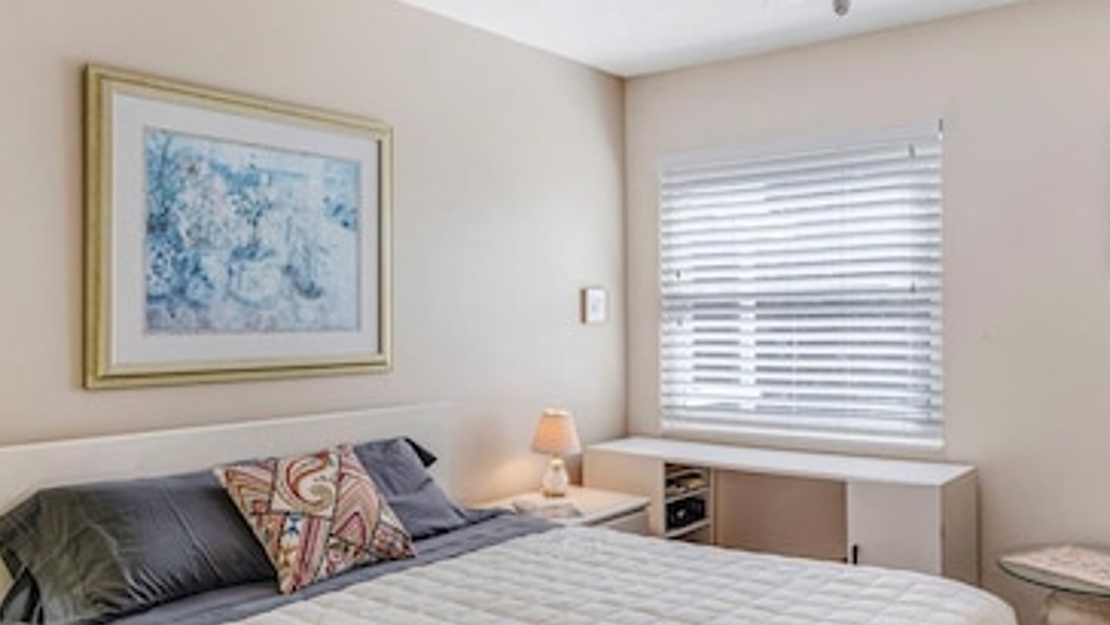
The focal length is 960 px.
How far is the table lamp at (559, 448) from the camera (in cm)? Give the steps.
Opposite edges: (548, 408), (565, 498)
Physical size ≈ 39.6 cm
Size in pixels = √((565 − 548)² + (498 − 408)²) = 92 px
Depth = focal length × physical size ÷ size in pixels = 960 × 39.6 ÷ 92 = 413.2 cm
